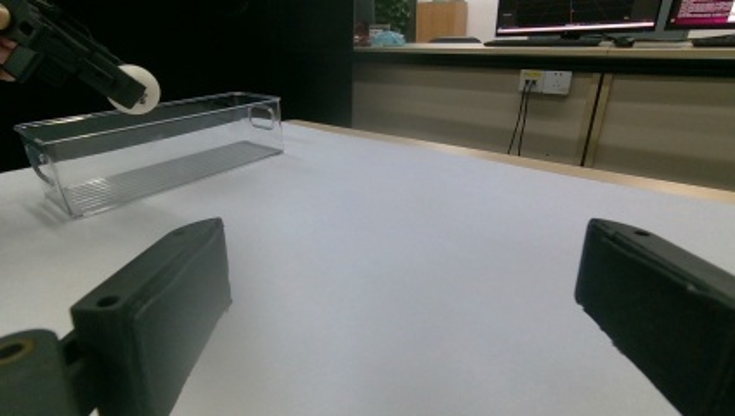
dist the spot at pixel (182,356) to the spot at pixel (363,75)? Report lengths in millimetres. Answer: 1958 millimetres
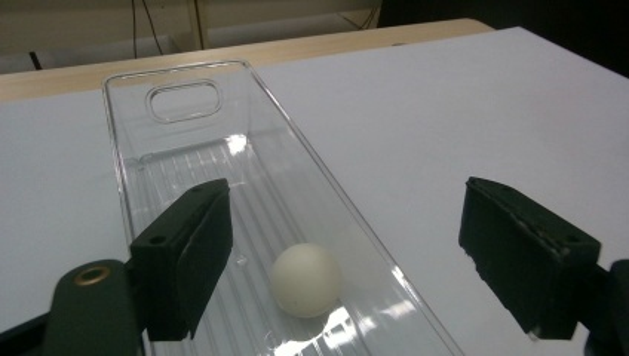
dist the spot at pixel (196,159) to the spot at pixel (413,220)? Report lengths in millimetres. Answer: 187 millimetres
